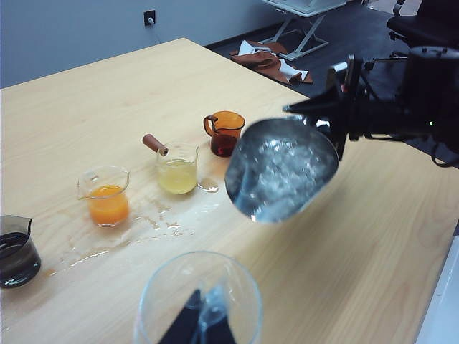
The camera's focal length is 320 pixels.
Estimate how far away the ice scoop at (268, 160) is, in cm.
39.4
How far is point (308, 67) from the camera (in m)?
2.825
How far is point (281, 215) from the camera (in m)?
0.349
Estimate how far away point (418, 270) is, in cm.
44.8
